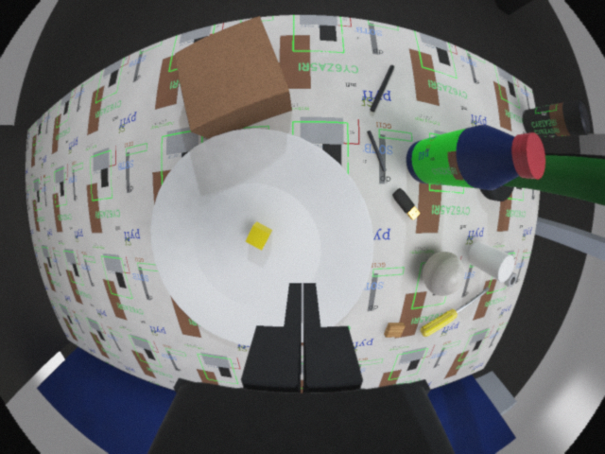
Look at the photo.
Question: Is the ball at 443,273 in excess of 300 mm from the lens?
1: No
2: Yes
Answer: 1

Question: Need to know the nearer one: the bottle at 475,158 or the box at 232,79.
1: the box
2: the bottle
Answer: 2

Question: Pick the farther one: the block at 394,329 or the plug at 406,203.
1: the block
2: the plug
Answer: 1

Question: How far does the plate at 271,197 lie from the point of view of this shot?
1: 420 mm
2: 127 mm
3: 69 mm
4: 231 mm
Answer: 4

Question: Estimate depth: the cube at 258,235.
1: 1913 mm
2: 219 mm
3: 929 mm
4: 451 mm
Answer: 2

Question: Judging from the image, how far is the bottle at 475,158 from the box at 232,79?
1: 209 mm
2: 308 mm
Answer: 1

Question: What's the spatial distance between the ball at 443,273 and the cube at 258,235?
1: 211 mm
2: 96 mm
3: 463 mm
Answer: 1

